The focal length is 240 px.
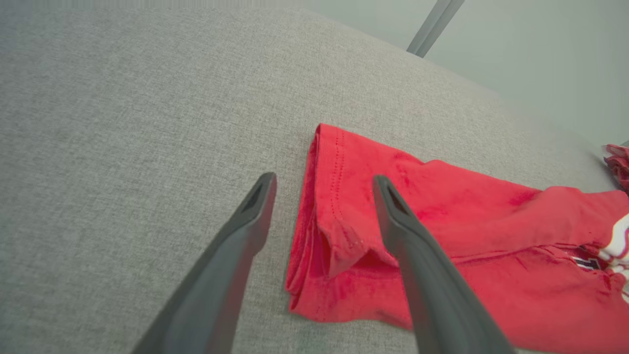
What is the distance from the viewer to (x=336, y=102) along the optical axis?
213 mm

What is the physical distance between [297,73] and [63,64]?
16.8cm

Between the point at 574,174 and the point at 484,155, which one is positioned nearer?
the point at 484,155

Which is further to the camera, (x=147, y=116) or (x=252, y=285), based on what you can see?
(x=147, y=116)

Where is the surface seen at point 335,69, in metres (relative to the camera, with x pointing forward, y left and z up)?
(0.244, -0.022, 0.101)

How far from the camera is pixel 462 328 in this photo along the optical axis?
51 millimetres

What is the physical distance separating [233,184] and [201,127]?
0.05m

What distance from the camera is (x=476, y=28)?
60.7 centimetres

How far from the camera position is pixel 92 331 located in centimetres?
9.5

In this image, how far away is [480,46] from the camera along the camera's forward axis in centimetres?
64.0

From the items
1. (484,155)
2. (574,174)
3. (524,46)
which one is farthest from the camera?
(524,46)

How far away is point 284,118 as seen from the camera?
183mm

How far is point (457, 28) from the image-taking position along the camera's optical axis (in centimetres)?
61.3

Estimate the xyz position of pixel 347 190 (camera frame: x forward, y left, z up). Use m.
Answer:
(0.147, -0.020, -0.013)

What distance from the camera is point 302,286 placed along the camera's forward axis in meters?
0.12

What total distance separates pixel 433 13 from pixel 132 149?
2.342 ft

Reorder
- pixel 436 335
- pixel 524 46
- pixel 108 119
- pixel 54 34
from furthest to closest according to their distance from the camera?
1. pixel 524 46
2. pixel 54 34
3. pixel 108 119
4. pixel 436 335

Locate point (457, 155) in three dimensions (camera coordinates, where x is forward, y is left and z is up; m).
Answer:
(0.226, -0.137, 0.012)

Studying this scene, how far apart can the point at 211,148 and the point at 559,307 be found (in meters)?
0.28

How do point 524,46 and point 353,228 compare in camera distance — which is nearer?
point 353,228

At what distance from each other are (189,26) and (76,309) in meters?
0.22

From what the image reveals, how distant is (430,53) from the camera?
0.67 meters

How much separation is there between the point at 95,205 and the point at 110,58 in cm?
11.4
